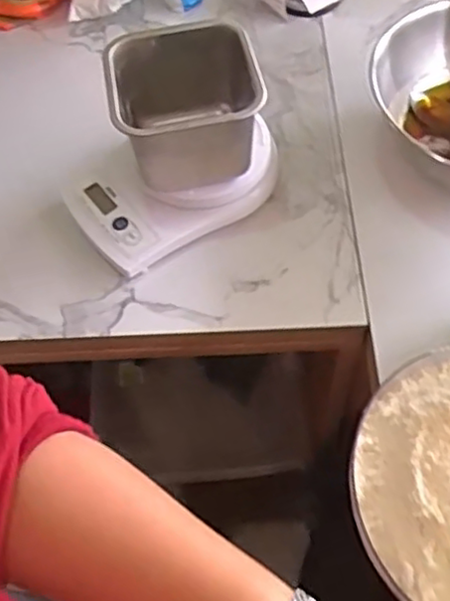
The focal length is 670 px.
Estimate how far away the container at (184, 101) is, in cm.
56.9
